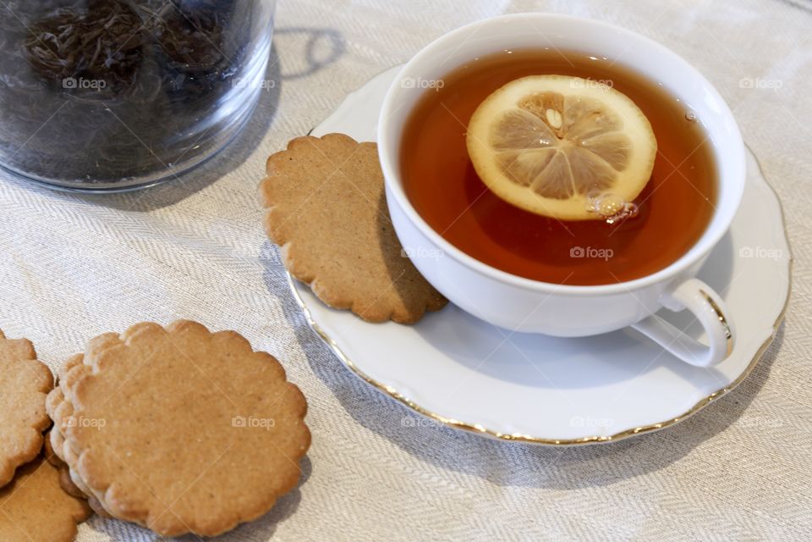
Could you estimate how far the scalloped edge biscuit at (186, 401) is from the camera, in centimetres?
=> 36.0 cm.
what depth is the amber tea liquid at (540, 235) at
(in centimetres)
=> 38.3 cm.
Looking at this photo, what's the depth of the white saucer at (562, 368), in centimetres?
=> 37.9 cm.
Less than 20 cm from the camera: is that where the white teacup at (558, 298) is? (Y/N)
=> N.
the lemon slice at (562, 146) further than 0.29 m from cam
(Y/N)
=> Y.
